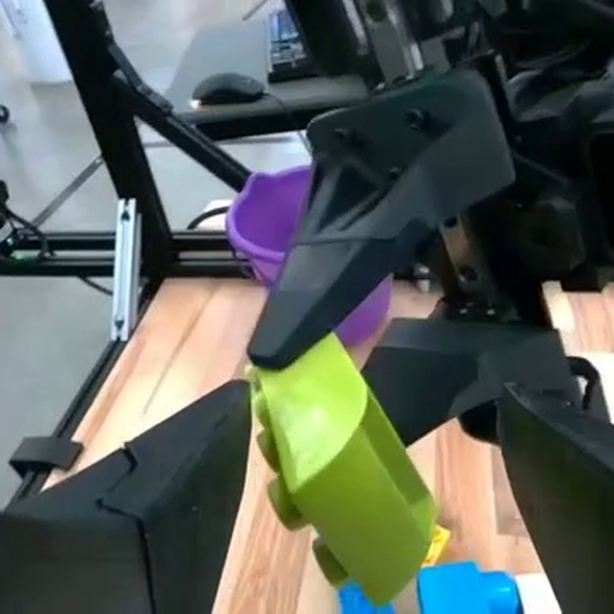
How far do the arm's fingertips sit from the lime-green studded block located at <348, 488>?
Close to 2.2 cm.

